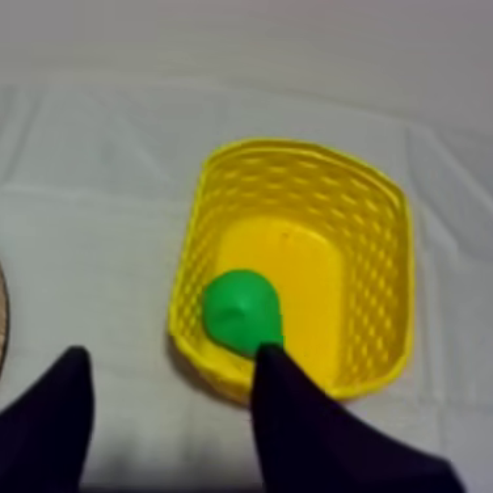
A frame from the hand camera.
the green pear width (millimeters): 63
the yellow basket depth estimate (millimeters): 426
